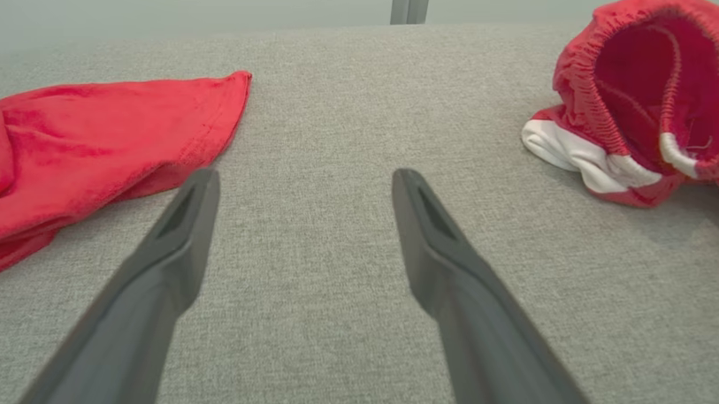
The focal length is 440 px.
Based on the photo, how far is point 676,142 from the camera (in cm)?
21.7

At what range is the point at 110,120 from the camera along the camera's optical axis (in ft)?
0.832

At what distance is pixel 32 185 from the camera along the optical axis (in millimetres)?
208

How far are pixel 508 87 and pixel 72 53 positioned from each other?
0.357m

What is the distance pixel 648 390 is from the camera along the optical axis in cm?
18.6

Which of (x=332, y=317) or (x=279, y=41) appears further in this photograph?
(x=279, y=41)

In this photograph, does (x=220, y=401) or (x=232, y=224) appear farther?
(x=232, y=224)

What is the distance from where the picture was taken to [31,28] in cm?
57.2

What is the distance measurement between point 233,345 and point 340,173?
0.108 metres

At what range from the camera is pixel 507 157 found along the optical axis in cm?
26.5

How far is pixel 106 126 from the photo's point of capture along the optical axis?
0.249 meters

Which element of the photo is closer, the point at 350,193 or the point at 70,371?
the point at 70,371

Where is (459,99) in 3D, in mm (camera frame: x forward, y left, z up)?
(306, -69, 72)

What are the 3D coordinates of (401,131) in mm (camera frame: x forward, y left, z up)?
(274, -26, 45)

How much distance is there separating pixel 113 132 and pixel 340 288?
6.80 inches

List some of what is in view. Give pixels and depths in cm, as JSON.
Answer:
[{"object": "garment", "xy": [664, 92], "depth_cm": 22.2}]

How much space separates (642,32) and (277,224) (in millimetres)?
205

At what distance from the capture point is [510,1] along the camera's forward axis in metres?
0.781
